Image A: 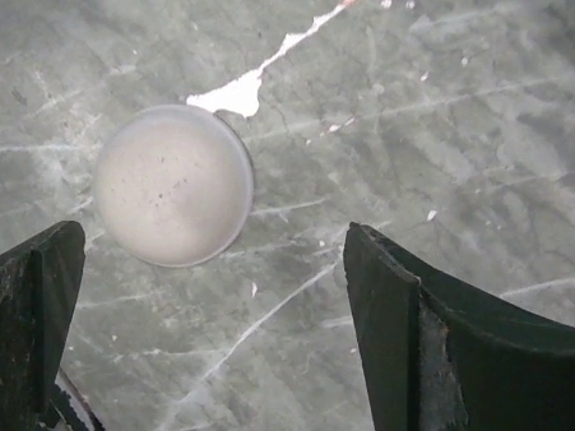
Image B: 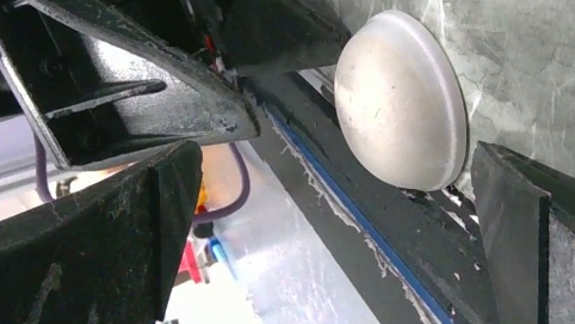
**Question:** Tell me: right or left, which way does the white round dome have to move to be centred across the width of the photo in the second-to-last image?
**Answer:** right

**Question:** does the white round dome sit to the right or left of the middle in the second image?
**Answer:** right

